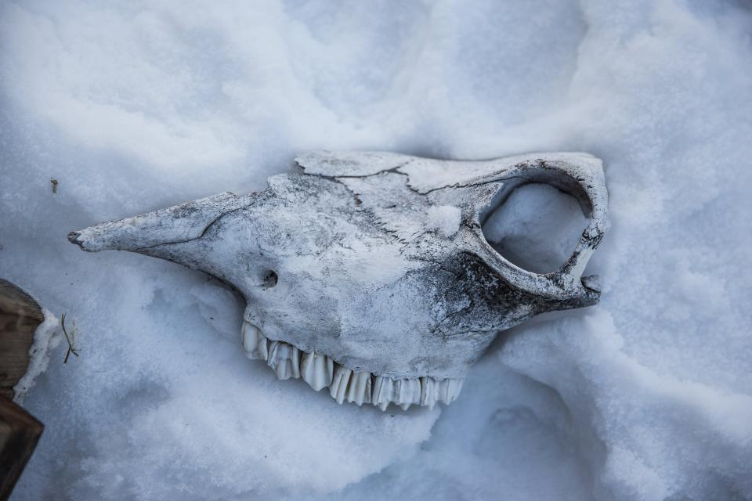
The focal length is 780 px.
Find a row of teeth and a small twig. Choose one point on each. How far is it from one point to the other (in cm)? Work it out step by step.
Row of teeth: at (345, 376), depth ≈ 38.1 cm
Small twig: at (69, 339), depth ≈ 38.5 cm
Difference in the image plane ≈ 13.8 cm
Depth difference = 38.5 - 38.1 = 0.4 cm
Total distance = √(difference in the image plane² + depth difference²) = √(13.8² + 0.4²) = 13.8 cm
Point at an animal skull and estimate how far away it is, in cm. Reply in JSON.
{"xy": [374, 265], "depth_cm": 35.4}
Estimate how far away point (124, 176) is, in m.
0.39
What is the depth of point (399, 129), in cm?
41.8
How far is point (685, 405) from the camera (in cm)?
37.8
